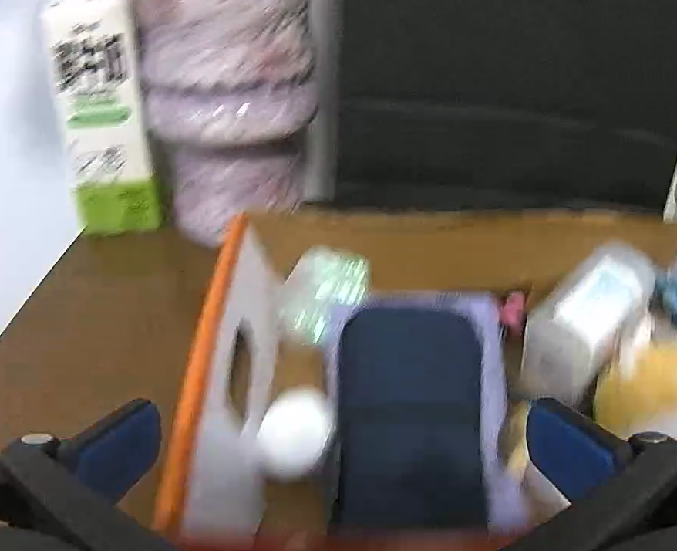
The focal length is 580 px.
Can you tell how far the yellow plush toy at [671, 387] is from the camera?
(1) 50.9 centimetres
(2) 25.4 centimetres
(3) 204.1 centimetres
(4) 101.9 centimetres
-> (2)
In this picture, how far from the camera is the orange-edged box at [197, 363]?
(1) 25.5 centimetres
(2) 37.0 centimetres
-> (1)
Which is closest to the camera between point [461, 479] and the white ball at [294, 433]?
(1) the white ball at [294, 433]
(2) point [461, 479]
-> (2)
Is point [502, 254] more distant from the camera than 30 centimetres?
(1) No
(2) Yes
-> (2)
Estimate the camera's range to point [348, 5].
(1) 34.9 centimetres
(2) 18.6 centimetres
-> (1)
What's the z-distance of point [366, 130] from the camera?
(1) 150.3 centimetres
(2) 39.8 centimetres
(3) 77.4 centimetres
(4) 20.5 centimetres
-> (2)
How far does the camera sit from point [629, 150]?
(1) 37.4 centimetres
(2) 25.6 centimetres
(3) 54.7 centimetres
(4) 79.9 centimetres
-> (1)
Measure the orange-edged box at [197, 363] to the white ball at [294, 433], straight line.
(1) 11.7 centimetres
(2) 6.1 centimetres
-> (2)
